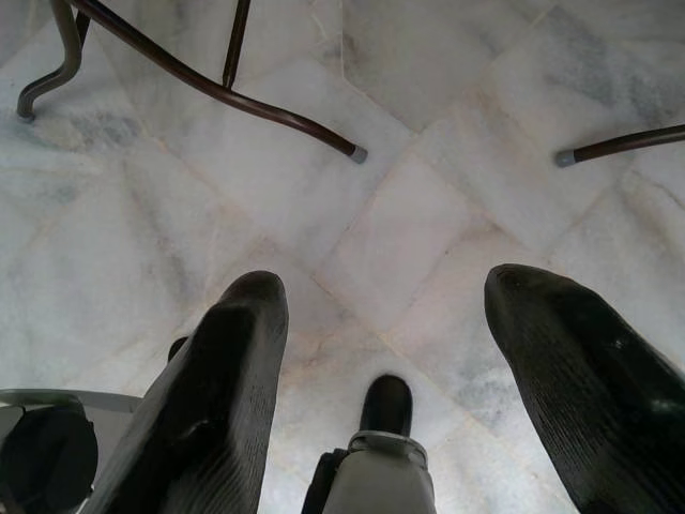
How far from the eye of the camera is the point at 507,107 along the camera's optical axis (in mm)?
705

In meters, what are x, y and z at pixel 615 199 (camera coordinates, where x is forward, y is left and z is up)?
(0.664, -0.424, 0.086)

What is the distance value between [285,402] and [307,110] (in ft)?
1.547

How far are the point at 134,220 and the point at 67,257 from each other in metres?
0.129

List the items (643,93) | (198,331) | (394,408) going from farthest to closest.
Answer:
1. (643,93)
2. (394,408)
3. (198,331)

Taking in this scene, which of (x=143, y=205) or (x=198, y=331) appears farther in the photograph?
(x=143, y=205)

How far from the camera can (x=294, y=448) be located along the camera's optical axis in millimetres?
626

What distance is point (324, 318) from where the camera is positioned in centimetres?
66.3

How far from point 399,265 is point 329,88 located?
0.326 m

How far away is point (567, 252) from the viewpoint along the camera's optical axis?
2.152ft

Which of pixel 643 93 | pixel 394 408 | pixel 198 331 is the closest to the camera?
pixel 198 331

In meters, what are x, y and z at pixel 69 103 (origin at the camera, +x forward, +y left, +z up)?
(0.778, 0.496, 0.276)

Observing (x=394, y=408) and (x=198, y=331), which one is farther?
(x=394, y=408)

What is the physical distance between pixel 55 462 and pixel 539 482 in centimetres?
57.9

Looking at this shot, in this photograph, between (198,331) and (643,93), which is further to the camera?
(643,93)

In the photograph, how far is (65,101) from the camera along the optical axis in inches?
30.69

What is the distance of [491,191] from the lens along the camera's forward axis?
0.683 metres

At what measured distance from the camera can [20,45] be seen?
0.814 metres

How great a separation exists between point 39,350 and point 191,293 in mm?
269

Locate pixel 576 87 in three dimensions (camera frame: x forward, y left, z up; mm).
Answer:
(700, -383, 275)

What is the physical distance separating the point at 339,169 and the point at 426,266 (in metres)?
0.210

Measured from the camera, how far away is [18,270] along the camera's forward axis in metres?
0.731

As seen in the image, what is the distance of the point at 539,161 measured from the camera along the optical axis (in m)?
0.685
